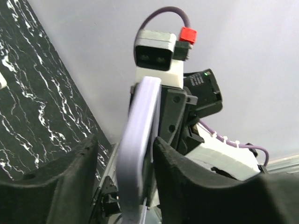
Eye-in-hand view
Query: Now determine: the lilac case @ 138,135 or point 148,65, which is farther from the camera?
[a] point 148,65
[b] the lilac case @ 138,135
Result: a
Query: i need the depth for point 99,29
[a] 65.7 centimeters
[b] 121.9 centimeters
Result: a
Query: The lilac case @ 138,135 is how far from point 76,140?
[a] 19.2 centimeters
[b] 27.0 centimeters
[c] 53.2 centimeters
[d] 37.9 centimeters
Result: c
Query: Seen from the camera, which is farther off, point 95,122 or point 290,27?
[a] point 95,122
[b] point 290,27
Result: a
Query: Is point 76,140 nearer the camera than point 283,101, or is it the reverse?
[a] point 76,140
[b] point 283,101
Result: a
